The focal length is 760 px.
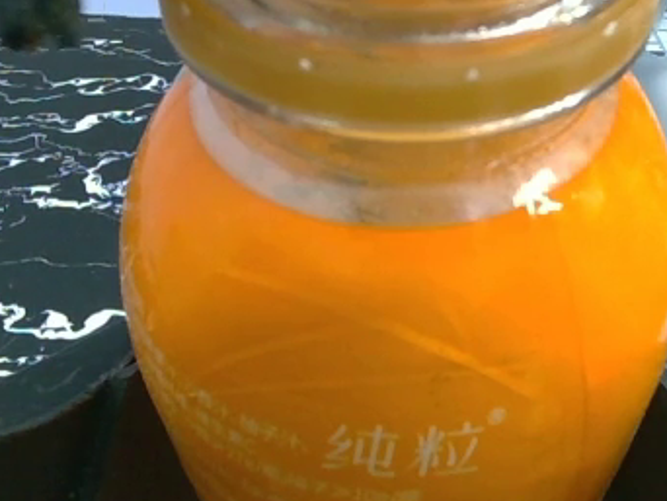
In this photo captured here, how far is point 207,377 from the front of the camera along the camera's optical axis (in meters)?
0.08

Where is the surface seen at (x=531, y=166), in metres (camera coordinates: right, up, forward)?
(0.017, 0.007, 0.066)

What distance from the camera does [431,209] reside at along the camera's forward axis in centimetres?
6.6

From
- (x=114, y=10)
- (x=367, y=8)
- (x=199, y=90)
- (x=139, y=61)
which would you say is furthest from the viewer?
(x=114, y=10)

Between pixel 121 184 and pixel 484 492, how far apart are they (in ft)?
1.96

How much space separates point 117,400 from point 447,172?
0.05 meters

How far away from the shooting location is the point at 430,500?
8.1 cm

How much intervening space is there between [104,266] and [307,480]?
0.53 metres

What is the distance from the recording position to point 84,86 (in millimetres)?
728

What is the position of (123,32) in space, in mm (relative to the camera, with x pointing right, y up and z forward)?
(-214, 225, 792)

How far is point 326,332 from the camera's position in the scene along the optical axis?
0.232 ft

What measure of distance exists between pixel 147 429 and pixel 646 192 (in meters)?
0.06

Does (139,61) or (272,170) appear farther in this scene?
(139,61)

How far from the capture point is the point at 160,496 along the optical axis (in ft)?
0.32

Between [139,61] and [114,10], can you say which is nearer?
[139,61]

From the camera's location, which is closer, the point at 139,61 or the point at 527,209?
the point at 527,209

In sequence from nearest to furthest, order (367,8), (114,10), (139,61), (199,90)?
(367,8) < (199,90) < (139,61) < (114,10)

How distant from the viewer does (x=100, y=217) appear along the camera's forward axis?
0.62 m

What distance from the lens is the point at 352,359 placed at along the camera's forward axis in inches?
2.80

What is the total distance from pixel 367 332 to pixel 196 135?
0.03 metres

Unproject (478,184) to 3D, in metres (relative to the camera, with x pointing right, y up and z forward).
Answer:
(0.013, 0.006, 0.065)

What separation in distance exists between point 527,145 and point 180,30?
0.03 meters

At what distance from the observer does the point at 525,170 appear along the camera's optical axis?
0.215 ft
